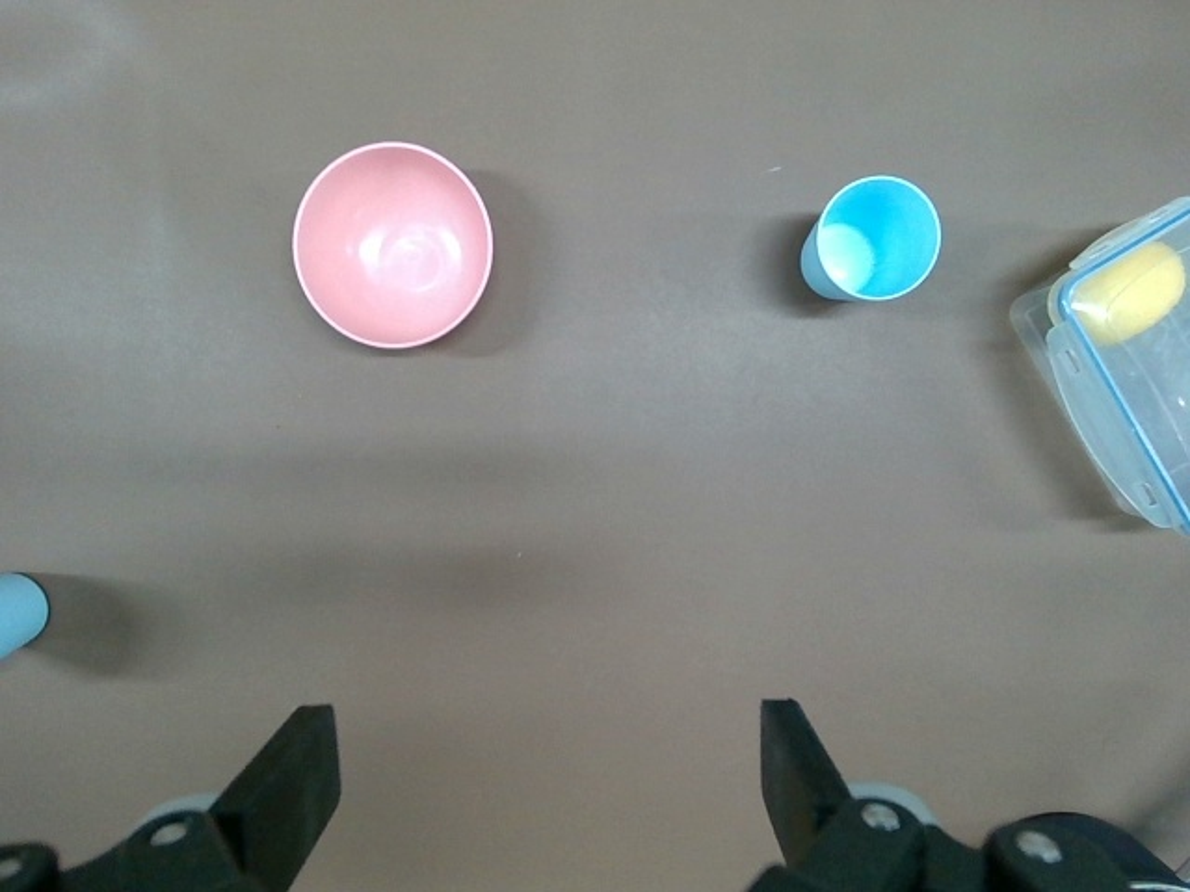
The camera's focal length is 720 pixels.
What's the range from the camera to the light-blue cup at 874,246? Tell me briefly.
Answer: The depth of the light-blue cup at 874,246 is 50.9 centimetres.
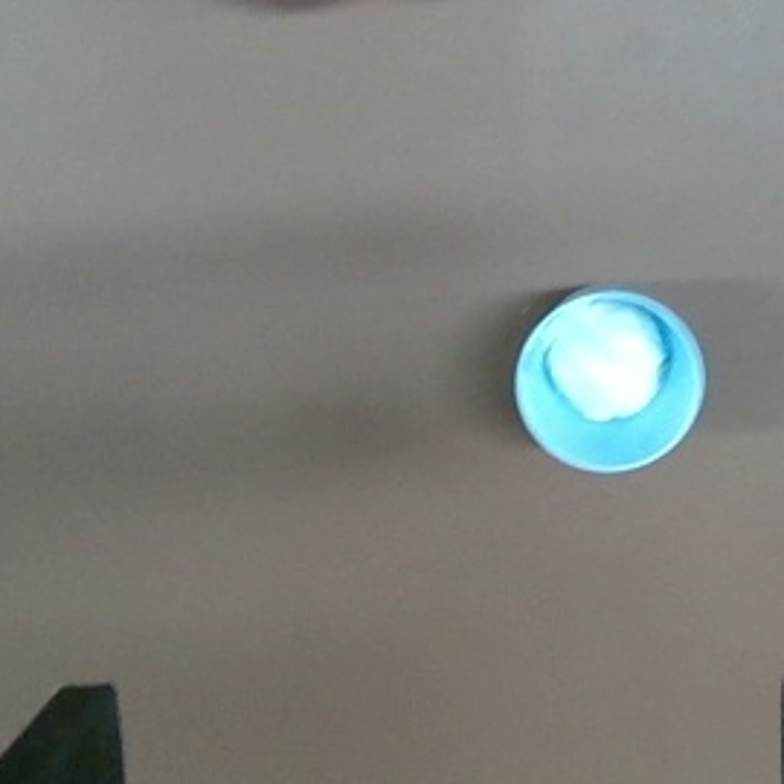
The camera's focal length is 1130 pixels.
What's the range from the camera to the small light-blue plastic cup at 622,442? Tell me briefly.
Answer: The depth of the small light-blue plastic cup at 622,442 is 51.5 centimetres.
